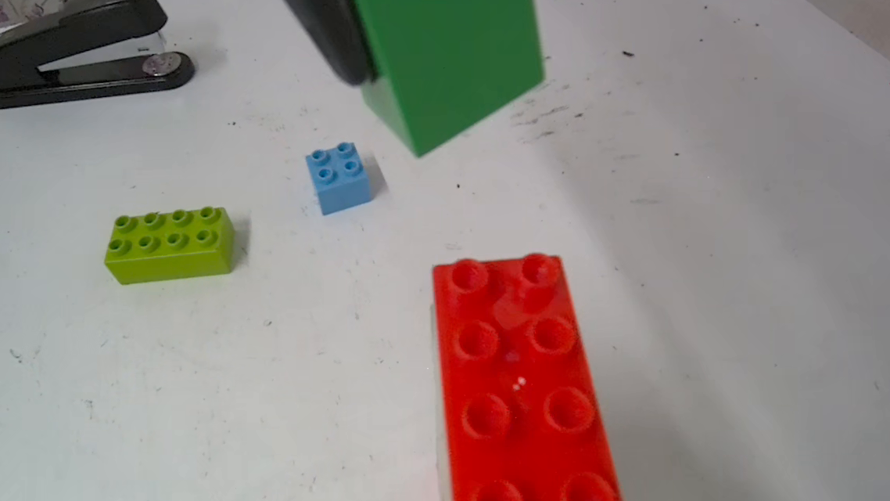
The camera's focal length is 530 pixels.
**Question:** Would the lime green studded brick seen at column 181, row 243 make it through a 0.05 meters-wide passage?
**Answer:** Yes

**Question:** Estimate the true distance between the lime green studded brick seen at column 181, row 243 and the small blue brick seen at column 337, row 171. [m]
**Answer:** 0.098 meters

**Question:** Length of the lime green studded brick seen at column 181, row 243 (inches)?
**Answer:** 2.7 inches

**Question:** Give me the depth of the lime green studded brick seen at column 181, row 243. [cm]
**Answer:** 28.9 centimeters

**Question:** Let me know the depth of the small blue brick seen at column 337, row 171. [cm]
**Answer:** 31.8 centimeters

